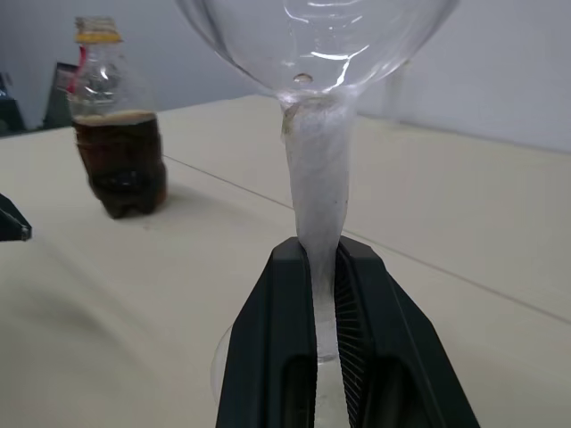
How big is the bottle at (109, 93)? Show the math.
Real size ≈ 14.8 cm
Endpoints: (94, 17), (132, 208)
Size in pixels = √((132 - 94)² + (208 - 17)²) = 195 px
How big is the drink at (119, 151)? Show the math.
Real size ≈ 8.0 cm
Endpoints: (114, 114), (129, 210)
Size in pixels = √((129 - 114)² + (210 - 114)²) = 97 px
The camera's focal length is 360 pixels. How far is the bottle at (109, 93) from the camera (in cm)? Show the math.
Distance from the camera = focal length × real size / size in pixels = 360 × 14.8 / 195 = 27.3 cm
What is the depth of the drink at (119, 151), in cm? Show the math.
Distance from the camera = focal length × real size / size in pixels = 360 × 8.0 / 97 = 29.7 cm
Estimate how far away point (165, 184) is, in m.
0.32
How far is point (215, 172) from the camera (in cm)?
40.9
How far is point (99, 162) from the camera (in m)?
0.28
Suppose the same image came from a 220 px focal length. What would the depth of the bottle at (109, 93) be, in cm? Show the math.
Distance from the camera = focal length × real size / size in pixels = 220 × 14.8 / 195 = 16.7 cm
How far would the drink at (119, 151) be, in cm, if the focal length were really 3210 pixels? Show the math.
Distance from the camera = focal length × real size / size in pixels = 3210 × 8.0 / 97 = 264.7 cm
